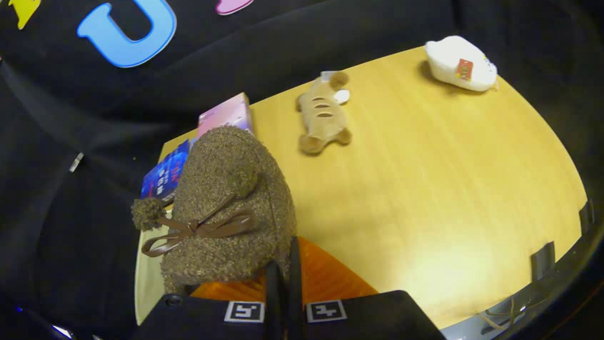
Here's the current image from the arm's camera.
In terms of distance to the camera, between point (348,200) and point (335,27) the larger belongs to point (335,27).
In terms of distance to the camera, between point (265,93) and point (128,171) the larger belongs to point (128,171).
In terms of distance to the camera, between point (352,261) and point (404,101) the larger belongs to point (404,101).
